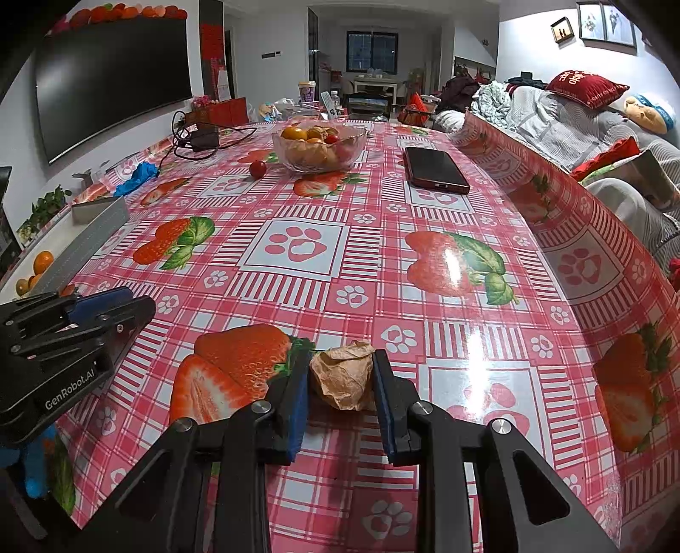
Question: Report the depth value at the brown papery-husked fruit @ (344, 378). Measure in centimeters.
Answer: 10.0 centimeters

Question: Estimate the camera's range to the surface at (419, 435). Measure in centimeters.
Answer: 6.8 centimeters

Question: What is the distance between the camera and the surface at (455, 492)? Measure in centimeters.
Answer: 4.2 centimeters

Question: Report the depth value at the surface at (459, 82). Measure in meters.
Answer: 1.796 meters

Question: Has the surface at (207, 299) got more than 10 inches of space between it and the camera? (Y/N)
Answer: N

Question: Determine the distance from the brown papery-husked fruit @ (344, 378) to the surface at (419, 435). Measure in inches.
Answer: 1.6 inches

